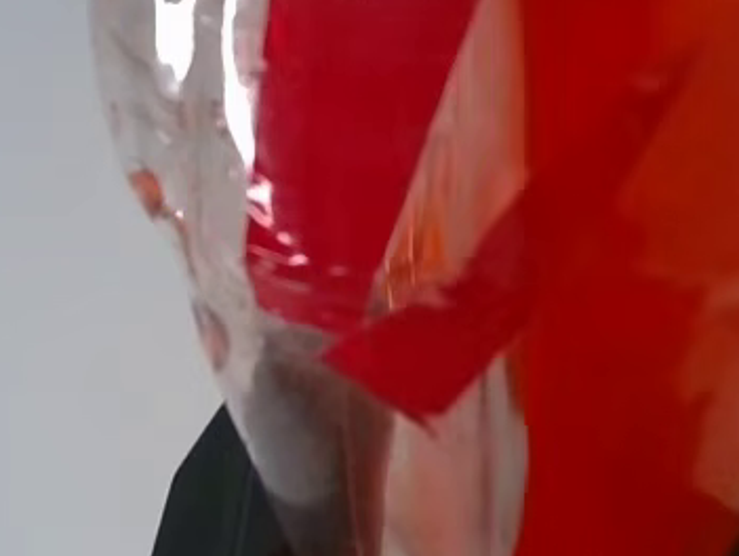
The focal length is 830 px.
The distance between the camera and the surface at 291,527 comes out to 68 millimeters.
In this image, the depth of the surface at 188,493 is roughly 68 millimeters.
The surface at 198,468 sits 70 millimeters from the camera.
The distance from the camera to the surface at 194,477 is 69 millimeters.
Between the surface at 194,477 and the surface at 291,527, the distance is 9 millimeters.
